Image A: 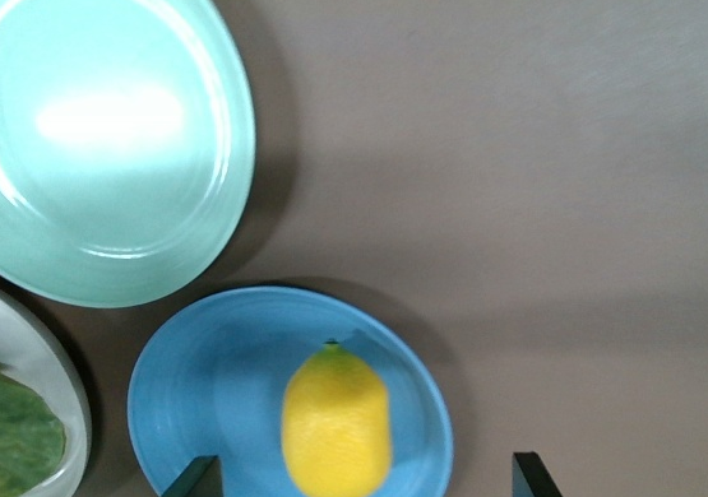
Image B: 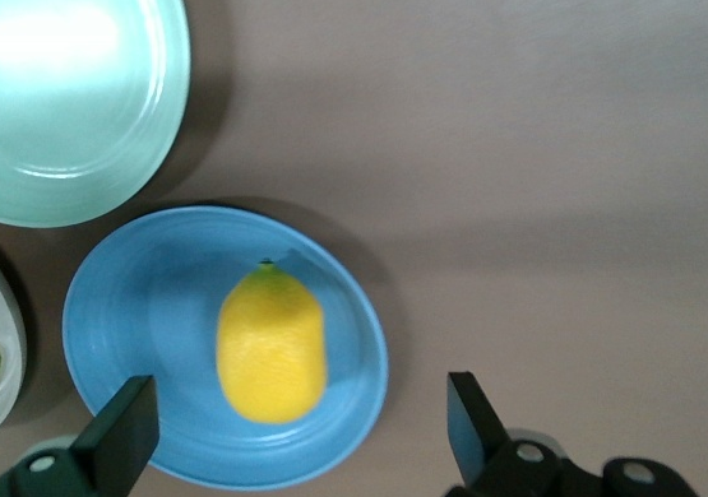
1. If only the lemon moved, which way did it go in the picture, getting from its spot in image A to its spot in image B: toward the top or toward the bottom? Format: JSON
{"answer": "toward the top"}
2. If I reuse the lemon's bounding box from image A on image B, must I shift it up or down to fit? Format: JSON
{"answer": "up"}
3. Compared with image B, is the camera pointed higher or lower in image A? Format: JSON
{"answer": "higher"}
